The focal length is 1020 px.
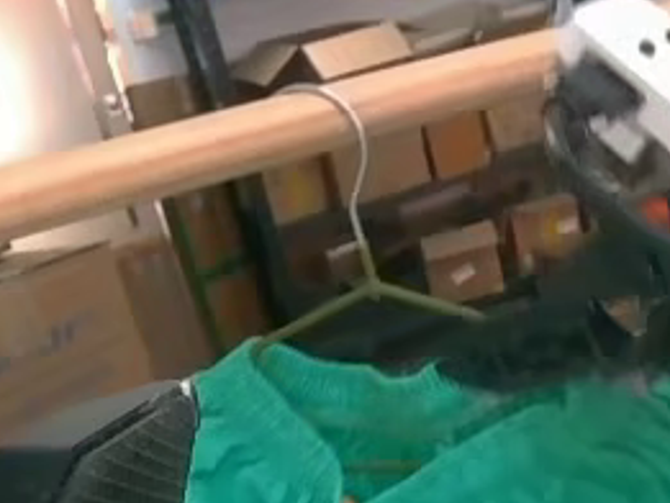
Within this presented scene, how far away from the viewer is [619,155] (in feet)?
0.962

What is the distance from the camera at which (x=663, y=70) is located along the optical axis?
11.10 inches

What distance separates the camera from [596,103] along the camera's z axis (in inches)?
11.34

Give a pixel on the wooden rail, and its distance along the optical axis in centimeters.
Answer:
[29,201], 41.0 centimeters

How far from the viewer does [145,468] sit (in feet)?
0.304

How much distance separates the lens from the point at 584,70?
28.9 centimetres

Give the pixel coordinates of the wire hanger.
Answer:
[370,283]

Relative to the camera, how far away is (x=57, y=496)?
2.95 inches

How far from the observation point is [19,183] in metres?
0.407
